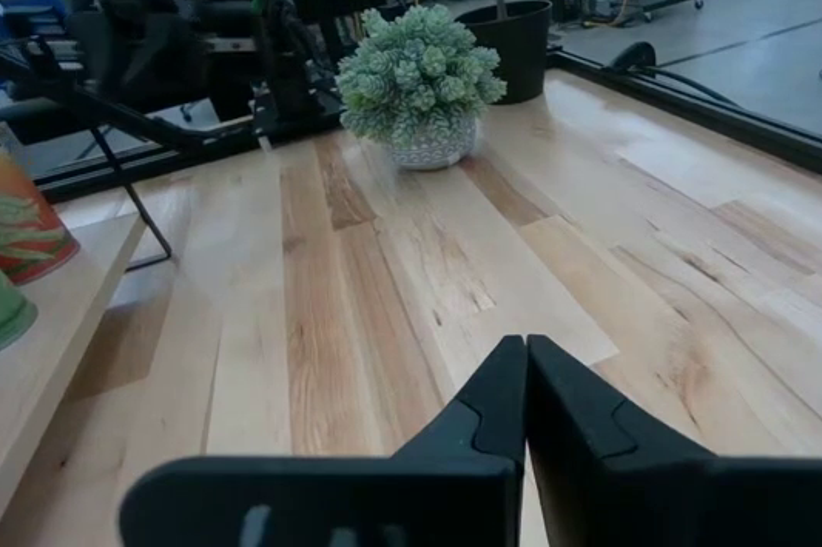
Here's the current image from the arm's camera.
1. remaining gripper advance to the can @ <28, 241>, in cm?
22.1 cm
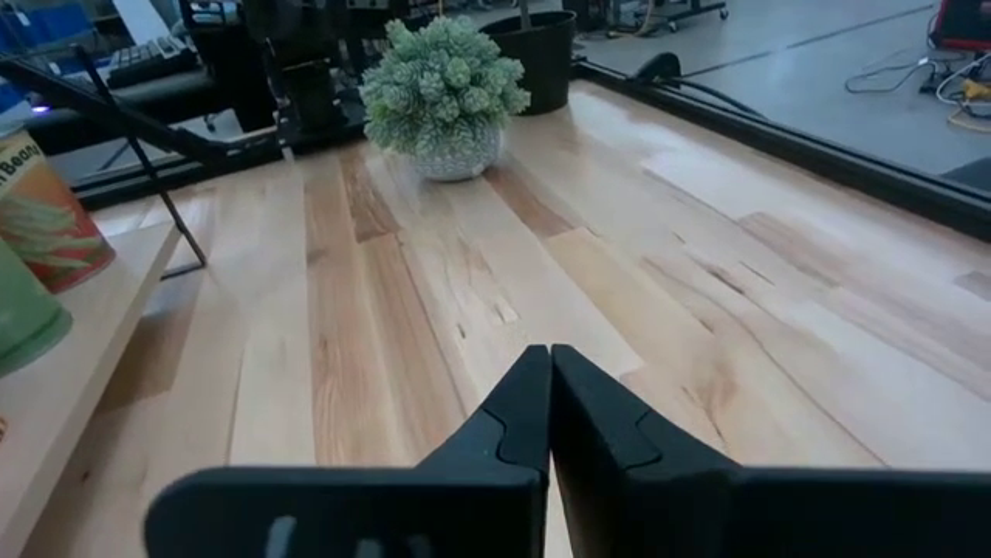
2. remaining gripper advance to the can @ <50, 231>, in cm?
22.3 cm
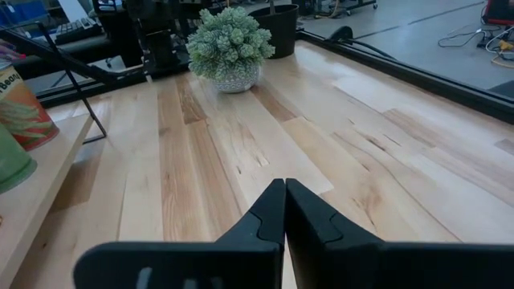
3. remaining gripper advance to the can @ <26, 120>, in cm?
22.3 cm
